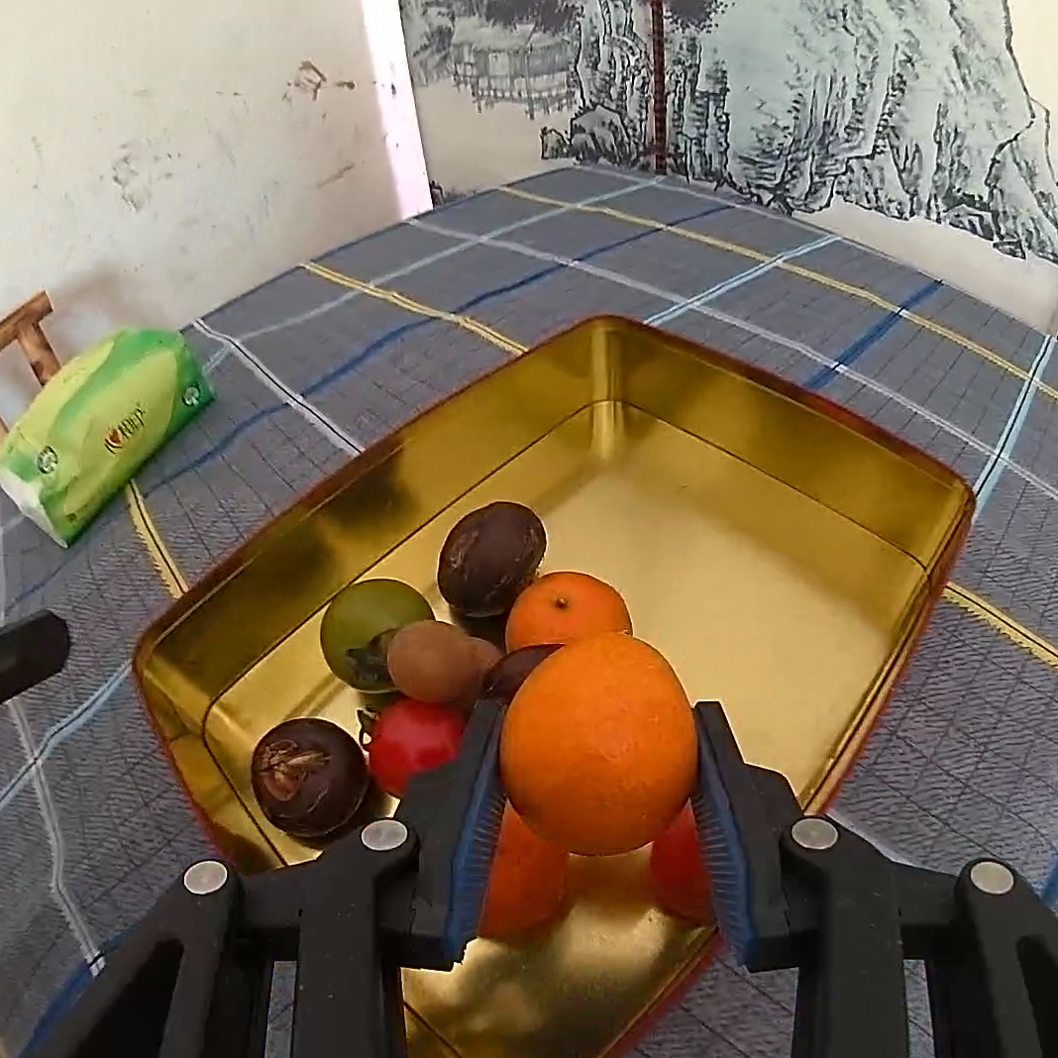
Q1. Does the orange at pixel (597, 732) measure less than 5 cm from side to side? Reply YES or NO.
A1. YES

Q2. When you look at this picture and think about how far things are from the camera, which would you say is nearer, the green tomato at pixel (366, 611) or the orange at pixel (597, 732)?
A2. orange

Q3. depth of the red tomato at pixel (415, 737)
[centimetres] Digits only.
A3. 15.6

